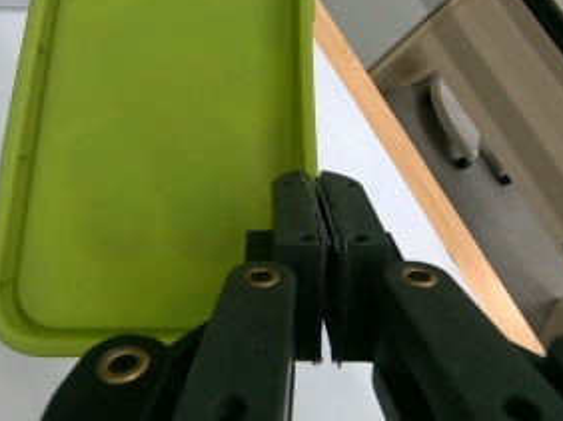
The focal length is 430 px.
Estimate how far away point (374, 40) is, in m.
1.506
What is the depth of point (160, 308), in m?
0.098
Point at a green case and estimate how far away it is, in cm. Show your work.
Location: (162, 114)
Edge pixels: (4, 148), (314, 148)
Apparent size = 314 - 4 = 310 px
True size: about 7.0 cm
Distance from the camera = focal length * true size / apparent size = 430 * 7.0 / 310 = 9.7 cm
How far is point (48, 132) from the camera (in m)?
0.104
